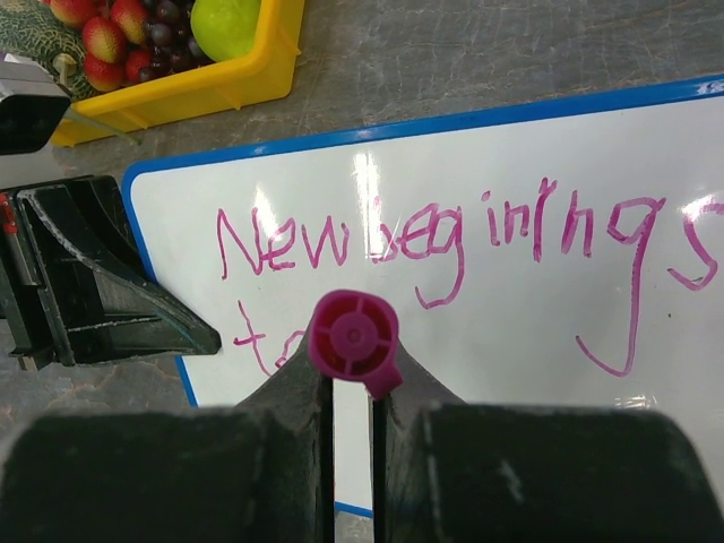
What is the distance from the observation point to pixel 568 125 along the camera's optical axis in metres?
0.143

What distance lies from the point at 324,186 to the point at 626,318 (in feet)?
0.416

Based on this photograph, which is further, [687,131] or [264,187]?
[264,187]

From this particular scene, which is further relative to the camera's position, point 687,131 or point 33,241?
point 33,241

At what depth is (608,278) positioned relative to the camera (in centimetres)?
15.5

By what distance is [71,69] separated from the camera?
17.55 inches

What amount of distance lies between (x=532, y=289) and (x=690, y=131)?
0.069 m

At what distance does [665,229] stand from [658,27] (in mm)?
219

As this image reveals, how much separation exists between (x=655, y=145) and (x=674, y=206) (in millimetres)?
21

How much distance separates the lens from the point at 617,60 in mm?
286

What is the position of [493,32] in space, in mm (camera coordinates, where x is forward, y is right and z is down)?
(330, 101, -181)

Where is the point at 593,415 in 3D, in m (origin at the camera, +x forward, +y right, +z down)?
(0.035, 0.018, 0.011)

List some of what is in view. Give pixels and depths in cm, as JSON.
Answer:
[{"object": "pink marker", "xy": [354, 338], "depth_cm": 8.1}]

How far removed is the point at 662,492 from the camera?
31 millimetres

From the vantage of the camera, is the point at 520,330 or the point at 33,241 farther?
the point at 33,241

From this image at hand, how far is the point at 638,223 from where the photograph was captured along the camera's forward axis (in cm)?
14.5

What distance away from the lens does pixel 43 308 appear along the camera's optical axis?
234 millimetres

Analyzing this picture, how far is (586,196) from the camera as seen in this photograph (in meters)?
0.149
